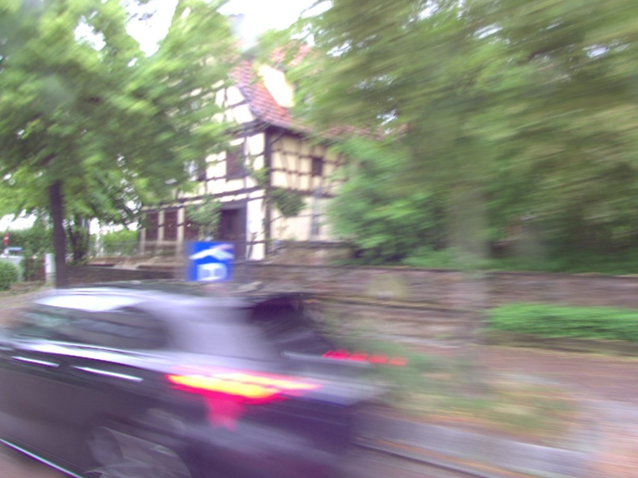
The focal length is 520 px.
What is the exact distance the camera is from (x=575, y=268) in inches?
368

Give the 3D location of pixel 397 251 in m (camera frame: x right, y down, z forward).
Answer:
(1.72, 0.28, 11.73)

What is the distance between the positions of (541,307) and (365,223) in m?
4.03

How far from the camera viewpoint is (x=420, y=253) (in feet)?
39.4

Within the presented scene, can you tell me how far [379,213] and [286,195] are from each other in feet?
27.0

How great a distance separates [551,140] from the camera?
5.87 m

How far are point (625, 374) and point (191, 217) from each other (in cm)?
1689

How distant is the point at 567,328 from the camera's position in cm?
834

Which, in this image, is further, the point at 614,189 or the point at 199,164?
the point at 199,164

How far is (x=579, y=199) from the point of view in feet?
27.3

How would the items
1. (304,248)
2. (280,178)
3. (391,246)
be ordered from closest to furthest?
(391,246) → (304,248) → (280,178)

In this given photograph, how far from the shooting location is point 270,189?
18.9 metres

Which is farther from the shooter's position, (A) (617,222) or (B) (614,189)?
(A) (617,222)

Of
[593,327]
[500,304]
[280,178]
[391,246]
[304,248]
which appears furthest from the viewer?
[280,178]

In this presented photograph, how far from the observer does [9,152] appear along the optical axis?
11.1 metres

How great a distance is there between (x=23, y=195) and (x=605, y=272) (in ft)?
47.3

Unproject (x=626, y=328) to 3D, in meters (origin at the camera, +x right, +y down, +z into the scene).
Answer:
(4.41, 1.27, 7.89)

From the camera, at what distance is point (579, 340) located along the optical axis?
9.62 m

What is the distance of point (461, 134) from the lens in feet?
16.5

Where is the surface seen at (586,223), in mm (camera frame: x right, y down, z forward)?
(4639, -260, 9585)

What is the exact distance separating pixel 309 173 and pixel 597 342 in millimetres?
13602

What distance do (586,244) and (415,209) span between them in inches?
132

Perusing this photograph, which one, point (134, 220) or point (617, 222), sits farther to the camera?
point (134, 220)
